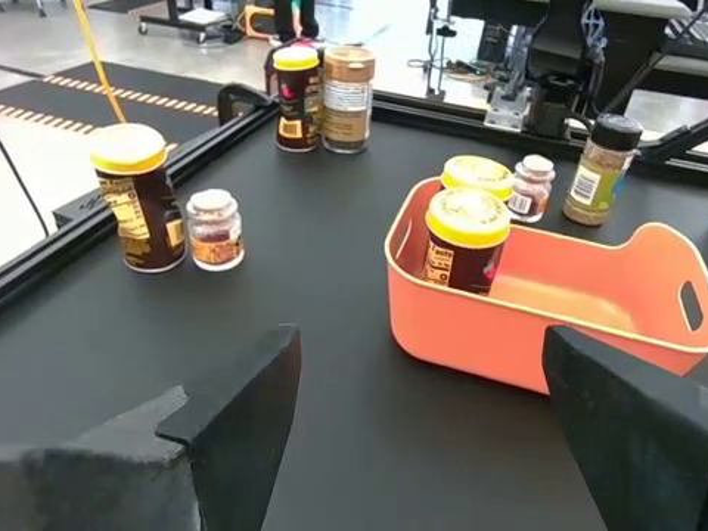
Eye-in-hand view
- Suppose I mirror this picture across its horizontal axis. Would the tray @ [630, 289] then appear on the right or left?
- Right
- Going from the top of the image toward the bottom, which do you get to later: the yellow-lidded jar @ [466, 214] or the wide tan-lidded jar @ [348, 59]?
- The yellow-lidded jar
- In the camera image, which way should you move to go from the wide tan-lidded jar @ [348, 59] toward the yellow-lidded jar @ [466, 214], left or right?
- Right
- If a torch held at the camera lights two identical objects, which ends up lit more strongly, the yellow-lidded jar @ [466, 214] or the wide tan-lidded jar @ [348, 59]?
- The yellow-lidded jar
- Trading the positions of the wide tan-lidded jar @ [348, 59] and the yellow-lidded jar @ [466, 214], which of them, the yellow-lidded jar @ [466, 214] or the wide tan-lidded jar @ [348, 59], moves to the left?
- The yellow-lidded jar
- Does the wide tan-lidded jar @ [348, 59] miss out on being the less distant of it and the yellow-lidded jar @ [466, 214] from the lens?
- Yes
